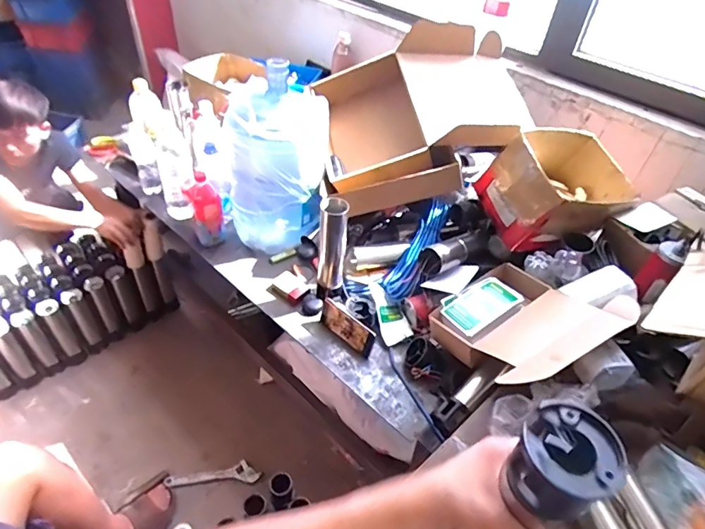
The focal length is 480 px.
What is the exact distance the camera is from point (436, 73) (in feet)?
4.742

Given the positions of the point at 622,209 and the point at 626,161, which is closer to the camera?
the point at 622,209

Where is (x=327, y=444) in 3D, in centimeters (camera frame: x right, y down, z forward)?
(-8.2, 59.0, 156.9)

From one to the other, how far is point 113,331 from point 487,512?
1697mm

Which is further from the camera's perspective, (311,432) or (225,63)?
(225,63)

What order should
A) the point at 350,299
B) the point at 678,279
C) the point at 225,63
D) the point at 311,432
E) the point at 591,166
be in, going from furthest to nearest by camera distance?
1. the point at 225,63
2. the point at 311,432
3. the point at 591,166
4. the point at 350,299
5. the point at 678,279

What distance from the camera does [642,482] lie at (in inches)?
31.44

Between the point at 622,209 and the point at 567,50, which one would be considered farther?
the point at 567,50

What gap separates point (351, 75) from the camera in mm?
1453

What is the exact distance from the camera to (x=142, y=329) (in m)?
1.788

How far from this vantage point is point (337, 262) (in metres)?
1.176

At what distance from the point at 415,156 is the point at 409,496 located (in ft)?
3.250

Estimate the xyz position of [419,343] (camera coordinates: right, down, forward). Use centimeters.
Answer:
(15.6, 18.6, 111.7)

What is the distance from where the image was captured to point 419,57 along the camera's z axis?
1.465 metres

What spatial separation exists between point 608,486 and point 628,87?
1581 mm

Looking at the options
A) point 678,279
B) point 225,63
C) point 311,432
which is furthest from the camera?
point 225,63

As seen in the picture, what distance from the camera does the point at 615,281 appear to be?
104.5cm

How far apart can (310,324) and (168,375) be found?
78.2cm

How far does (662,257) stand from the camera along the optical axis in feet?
3.460

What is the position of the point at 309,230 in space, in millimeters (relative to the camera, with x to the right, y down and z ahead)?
(-125, -100, 1397)

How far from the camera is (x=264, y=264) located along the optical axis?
135.8 cm

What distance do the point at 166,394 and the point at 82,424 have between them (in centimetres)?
26.9

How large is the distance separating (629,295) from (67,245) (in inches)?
69.74
